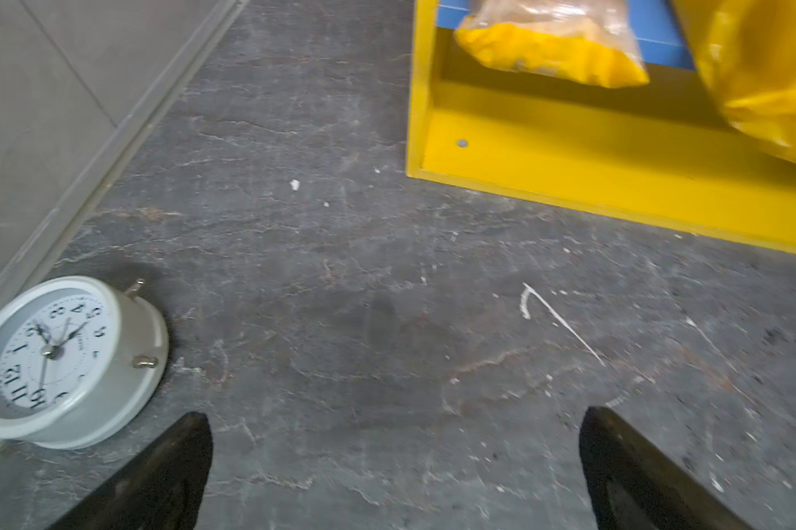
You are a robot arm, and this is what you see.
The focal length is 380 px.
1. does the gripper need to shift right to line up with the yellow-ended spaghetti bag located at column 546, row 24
yep
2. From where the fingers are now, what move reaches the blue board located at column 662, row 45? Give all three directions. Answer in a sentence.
The fingertips need to go 14.5 centimetres to the right, 7.6 centimetres up and 15.8 centimetres forward.
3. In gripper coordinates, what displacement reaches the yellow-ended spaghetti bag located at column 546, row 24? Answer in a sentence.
In the gripper frame, the offset from the fingertips to the yellow-ended spaghetti bag located at column 546, row 24 is 6.3 centimetres to the right, 8.6 centimetres up and 11.0 centimetres forward.
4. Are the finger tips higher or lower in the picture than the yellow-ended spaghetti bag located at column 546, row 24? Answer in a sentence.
The finger tips are lower in the picture.
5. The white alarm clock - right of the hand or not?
nope
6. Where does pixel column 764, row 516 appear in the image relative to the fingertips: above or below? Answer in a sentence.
In the image, pixel column 764, row 516 is below the fingertips.
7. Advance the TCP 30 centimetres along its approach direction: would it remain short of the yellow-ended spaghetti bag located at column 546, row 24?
nope
